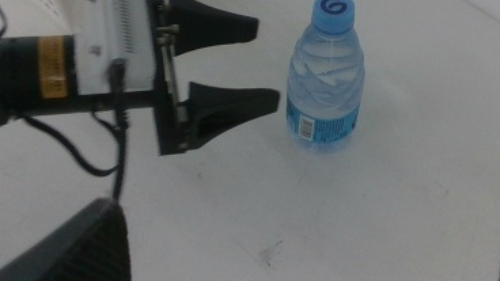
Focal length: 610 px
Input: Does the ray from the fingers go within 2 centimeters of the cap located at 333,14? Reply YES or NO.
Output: NO
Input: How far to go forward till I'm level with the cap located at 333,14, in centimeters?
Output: 33.1
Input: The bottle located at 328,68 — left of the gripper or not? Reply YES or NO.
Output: NO
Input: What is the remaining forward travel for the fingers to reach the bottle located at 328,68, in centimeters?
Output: 35.0
